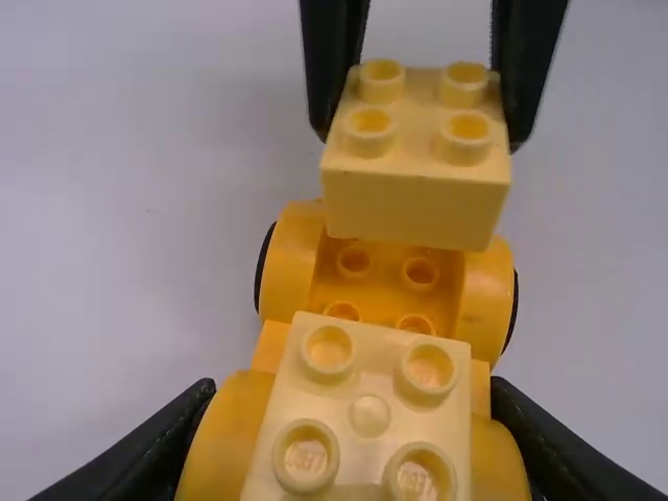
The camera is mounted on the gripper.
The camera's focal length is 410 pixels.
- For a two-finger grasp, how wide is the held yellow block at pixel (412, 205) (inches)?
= 1.3
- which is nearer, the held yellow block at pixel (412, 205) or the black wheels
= held yellow block
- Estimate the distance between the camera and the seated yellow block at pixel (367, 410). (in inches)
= 2.5
